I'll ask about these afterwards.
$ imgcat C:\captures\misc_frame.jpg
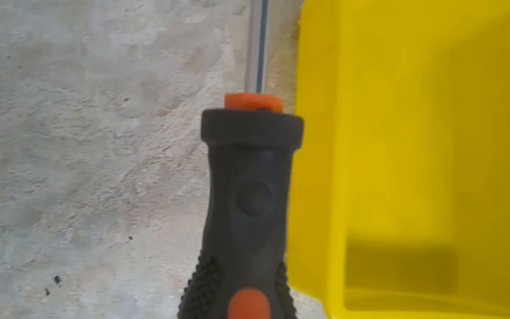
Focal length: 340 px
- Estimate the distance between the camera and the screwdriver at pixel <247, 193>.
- 7.6 centimeters
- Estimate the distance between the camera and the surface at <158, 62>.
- 24.2 centimeters
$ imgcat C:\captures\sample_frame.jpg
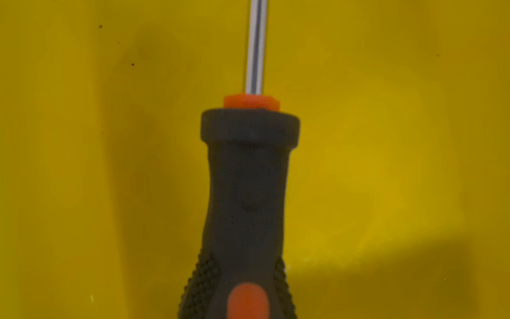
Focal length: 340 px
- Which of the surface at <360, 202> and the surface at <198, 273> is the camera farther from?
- the surface at <360, 202>
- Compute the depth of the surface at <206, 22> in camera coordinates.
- 14.6 centimeters
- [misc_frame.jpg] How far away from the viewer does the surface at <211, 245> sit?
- 7.6 centimeters
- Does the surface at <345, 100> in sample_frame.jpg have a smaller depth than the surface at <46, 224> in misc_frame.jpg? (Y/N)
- Y
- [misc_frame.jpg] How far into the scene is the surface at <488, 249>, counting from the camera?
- 27.8 centimeters
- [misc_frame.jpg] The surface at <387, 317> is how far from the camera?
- 19.3 centimeters
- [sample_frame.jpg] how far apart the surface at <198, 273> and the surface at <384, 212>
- 10.0 centimeters
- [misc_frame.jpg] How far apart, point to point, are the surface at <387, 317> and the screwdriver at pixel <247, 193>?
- 15.8 centimeters
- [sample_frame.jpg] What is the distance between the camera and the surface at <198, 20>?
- 14.6 centimeters
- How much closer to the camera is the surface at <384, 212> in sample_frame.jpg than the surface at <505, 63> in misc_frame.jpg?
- 13.4 centimeters
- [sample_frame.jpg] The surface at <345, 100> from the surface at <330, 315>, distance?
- 8.7 centimeters
